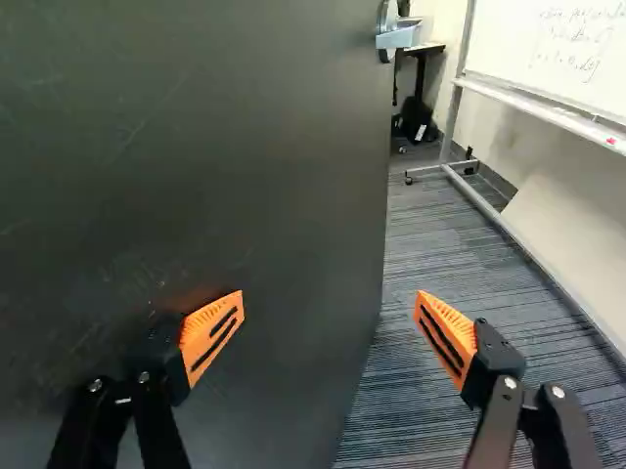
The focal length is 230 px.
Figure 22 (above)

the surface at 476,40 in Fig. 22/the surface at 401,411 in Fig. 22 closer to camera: the surface at 401,411 in Fig. 22
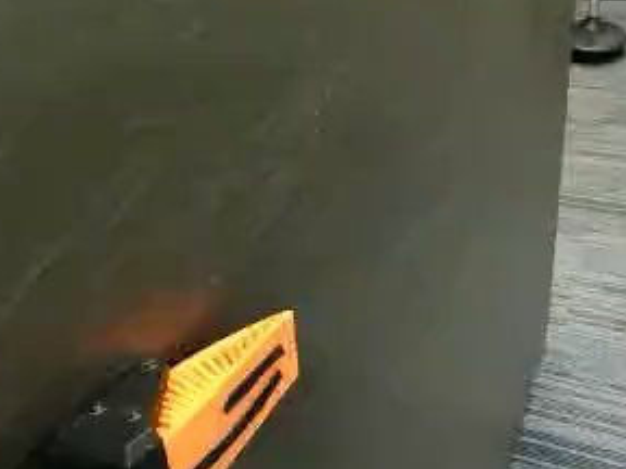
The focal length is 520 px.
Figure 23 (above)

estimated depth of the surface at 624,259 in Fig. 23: 118.6 centimeters
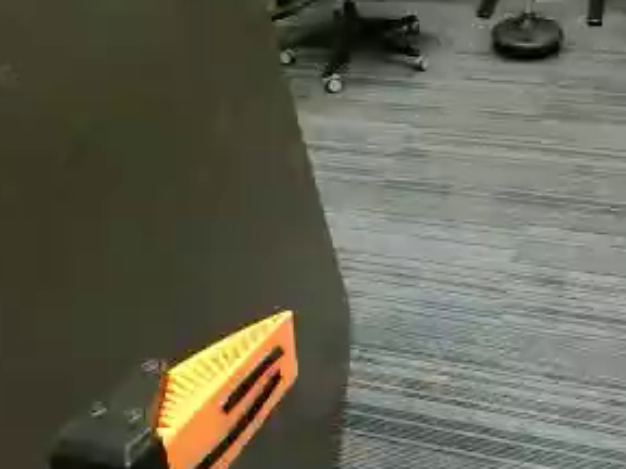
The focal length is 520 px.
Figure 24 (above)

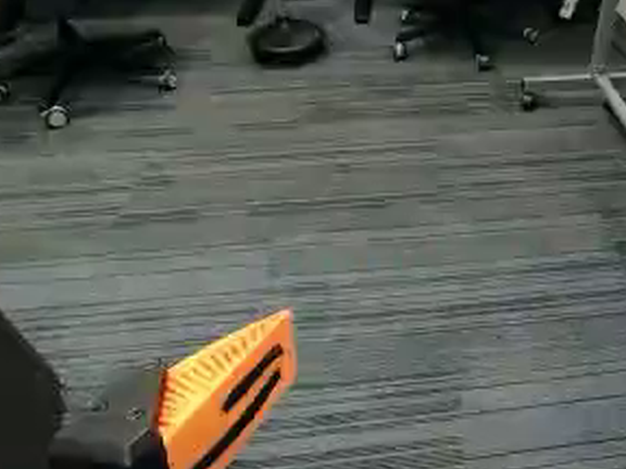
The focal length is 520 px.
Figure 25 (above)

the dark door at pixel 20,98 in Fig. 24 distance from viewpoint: 34.1 centimeters
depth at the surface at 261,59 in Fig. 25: 229.7 centimeters
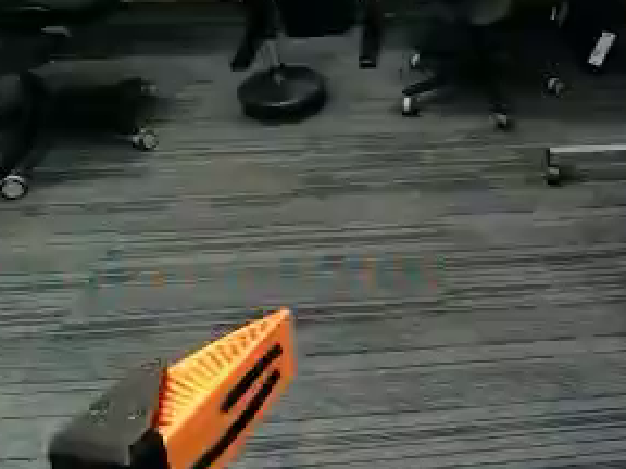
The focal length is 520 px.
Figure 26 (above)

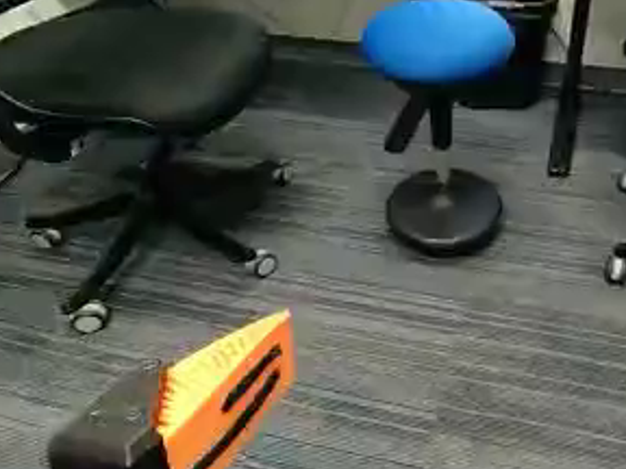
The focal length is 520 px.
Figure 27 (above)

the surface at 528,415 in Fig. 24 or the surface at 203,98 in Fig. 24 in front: the surface at 203,98 in Fig. 24
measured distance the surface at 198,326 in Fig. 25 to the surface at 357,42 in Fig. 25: 153.8 centimeters
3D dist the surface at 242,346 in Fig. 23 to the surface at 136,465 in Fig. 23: 4.9 centimeters
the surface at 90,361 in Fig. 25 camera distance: 131.9 centimeters
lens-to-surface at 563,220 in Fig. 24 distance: 133.3 centimeters
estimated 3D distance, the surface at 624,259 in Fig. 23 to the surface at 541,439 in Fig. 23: 54.3 centimeters
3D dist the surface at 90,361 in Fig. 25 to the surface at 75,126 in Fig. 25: 106.3 centimeters
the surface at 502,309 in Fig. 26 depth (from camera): 119.0 centimeters
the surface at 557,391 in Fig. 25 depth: 98.8 centimeters
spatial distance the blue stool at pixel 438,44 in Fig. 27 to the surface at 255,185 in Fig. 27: 85.6 centimeters
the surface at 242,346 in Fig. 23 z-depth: 17.3 centimeters
